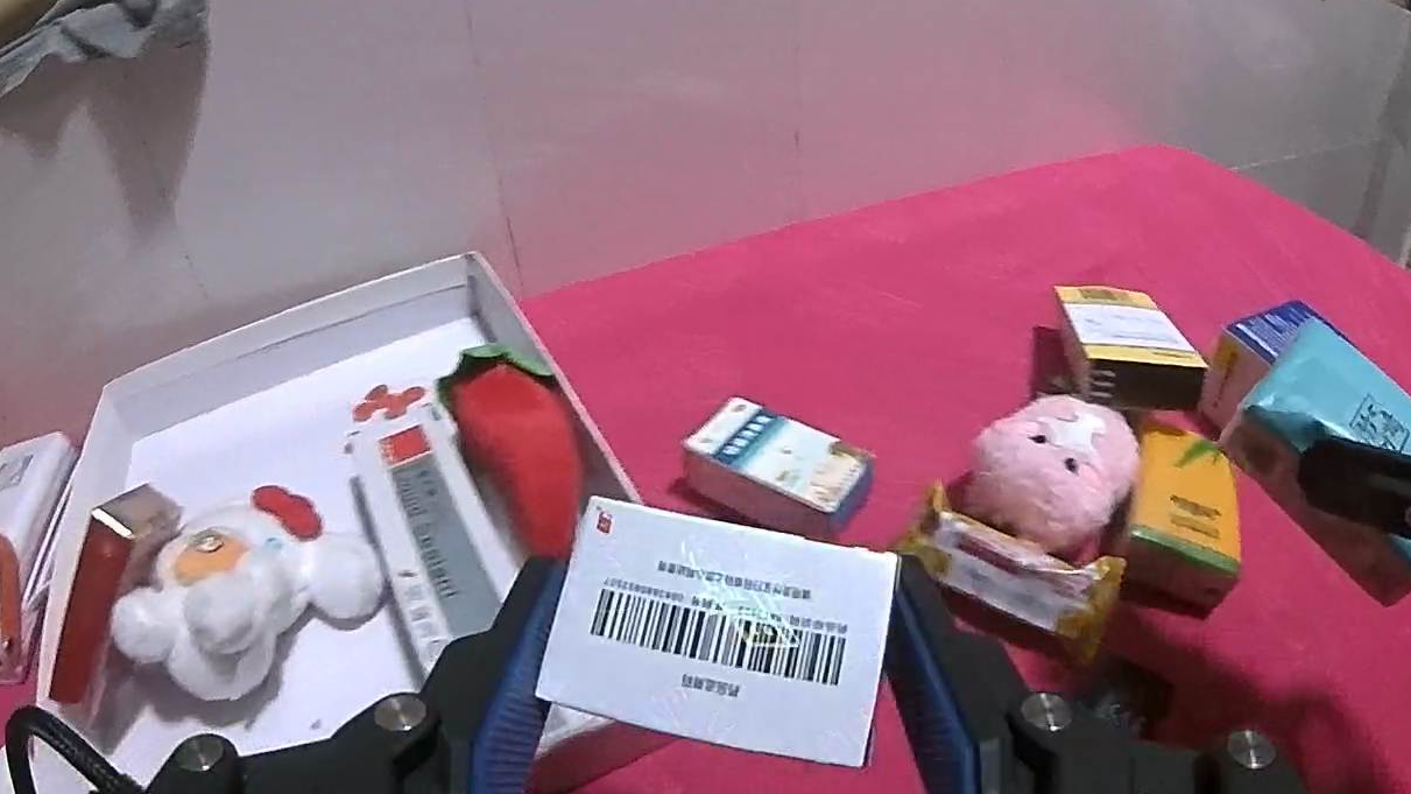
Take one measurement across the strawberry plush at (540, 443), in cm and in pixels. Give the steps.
True size ≈ 4.4 cm
Opposite edges: (474, 474), (577, 426)
Apparent size = sqrt((577 - 474)^2 + (474 - 426)^2) = 114 px
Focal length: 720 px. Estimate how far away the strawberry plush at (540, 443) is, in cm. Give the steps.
Depth = focal length * true size / apparent size = 720 * 4.4 / 114 = 27.8 cm
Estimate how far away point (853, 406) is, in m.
0.329
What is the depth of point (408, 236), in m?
0.375
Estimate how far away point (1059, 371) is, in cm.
33.8
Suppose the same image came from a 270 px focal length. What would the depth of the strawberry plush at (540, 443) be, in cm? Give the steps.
Depth = focal length * true size / apparent size = 270 * 4.4 / 114 = 10.4 cm
